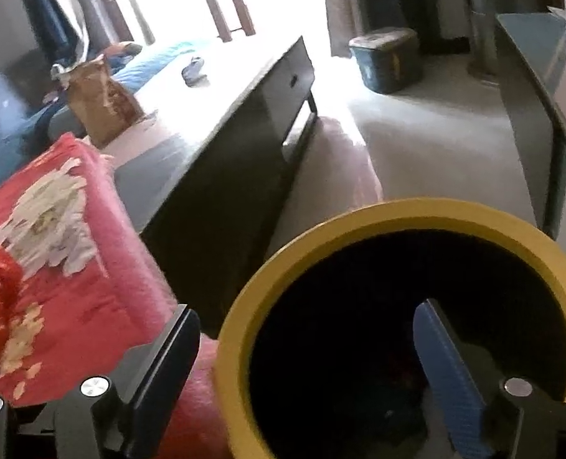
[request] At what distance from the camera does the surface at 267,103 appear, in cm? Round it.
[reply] Maybe 111 cm.
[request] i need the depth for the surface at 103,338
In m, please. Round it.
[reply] Its depth is about 0.23 m.
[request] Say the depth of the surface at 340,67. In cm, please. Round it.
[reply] It's about 201 cm away.
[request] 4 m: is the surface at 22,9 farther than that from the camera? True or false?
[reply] false
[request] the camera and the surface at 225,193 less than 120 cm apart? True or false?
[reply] true
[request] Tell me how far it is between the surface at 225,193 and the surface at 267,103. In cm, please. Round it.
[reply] My estimate is 39 cm.
